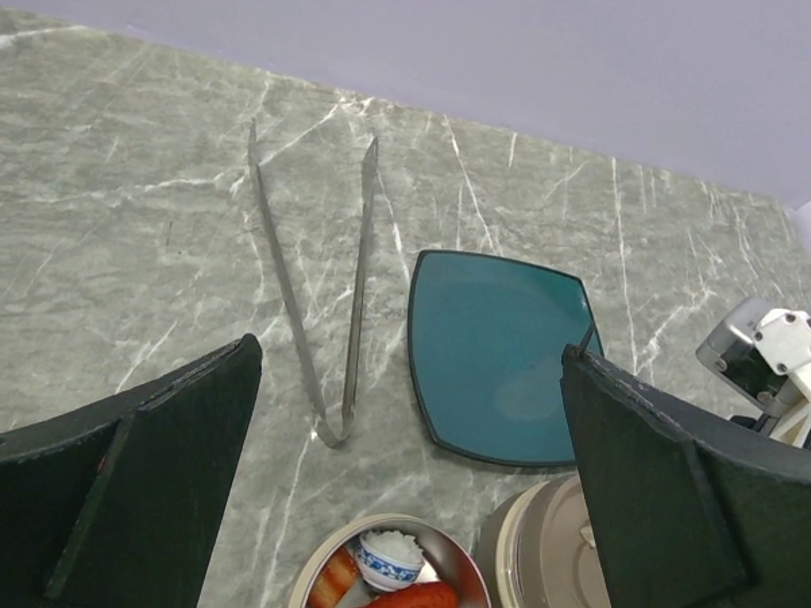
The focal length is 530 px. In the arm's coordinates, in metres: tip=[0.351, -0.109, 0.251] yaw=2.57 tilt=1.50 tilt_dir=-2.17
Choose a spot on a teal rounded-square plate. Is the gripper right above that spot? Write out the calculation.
Teal rounded-square plate: pixel (493, 321)
Spot straight below the gripper: (274, 517)
Offset right in the picture ≈ 0.151 m
Offset up in the picture ≈ 0.168 m
Picture right, in the arm's axes = (cos(yaw), sin(yaw)) = (cos(2.57), sin(2.57)) = (-0.841, 0.541)
Picture up, in the arm's axes = (-sin(yaw), cos(yaw)) = (-0.541, -0.841)
Move = offset right × picture right + offset up × picture up = 0.151 × (-0.841, 0.541) + 0.168 × (-0.541, -0.841) = (-0.218, -0.060) m
Target = tip + move = (0.351, -0.109) + (-0.218, -0.060) = (0.133, -0.169) m
Length of the move = √((-0.218)² + (-0.060)²) = 0.226 m
Lined up (within 0.02 m)? 0.226 ≥ 0.02, so no
